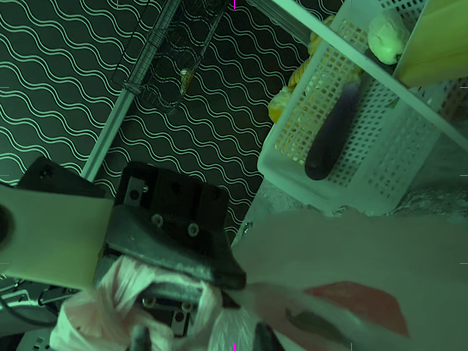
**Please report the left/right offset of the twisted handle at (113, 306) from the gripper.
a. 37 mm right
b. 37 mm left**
b.

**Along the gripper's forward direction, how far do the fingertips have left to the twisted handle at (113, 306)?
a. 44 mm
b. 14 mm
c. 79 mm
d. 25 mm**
d.

